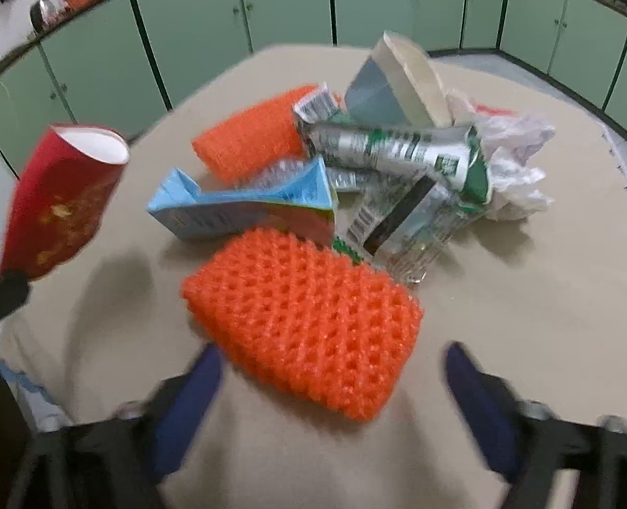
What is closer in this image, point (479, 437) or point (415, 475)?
point (479, 437)

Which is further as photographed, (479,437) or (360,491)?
(360,491)

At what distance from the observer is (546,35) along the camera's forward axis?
1238 millimetres

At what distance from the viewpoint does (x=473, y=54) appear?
66.16 inches

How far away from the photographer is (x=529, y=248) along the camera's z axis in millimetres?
183

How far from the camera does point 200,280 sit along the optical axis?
152 mm

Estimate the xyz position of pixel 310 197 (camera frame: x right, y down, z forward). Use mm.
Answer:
(-2, -31, 170)

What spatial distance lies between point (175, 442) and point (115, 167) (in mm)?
123

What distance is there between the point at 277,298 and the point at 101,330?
5.73 inches

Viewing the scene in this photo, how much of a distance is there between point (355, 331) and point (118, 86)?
59.13 inches

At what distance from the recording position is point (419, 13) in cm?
133.2

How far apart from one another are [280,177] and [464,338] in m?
0.159

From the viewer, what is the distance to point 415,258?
174 mm

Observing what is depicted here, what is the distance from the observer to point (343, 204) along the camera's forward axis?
0.728 feet

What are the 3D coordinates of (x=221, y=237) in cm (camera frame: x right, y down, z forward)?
(-6.5, -1.2, 21.6)

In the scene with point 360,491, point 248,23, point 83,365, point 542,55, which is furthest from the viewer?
point 542,55

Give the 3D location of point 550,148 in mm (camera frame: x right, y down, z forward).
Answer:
(243, -113, 247)

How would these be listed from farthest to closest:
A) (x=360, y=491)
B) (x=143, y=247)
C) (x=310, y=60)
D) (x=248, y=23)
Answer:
(x=248, y=23) → (x=310, y=60) → (x=143, y=247) → (x=360, y=491)

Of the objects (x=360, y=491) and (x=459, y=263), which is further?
(x=459, y=263)

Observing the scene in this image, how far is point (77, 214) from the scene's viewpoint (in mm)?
126

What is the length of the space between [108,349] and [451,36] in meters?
2.213

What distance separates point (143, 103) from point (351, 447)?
154.3cm

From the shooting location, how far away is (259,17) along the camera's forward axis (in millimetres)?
1116
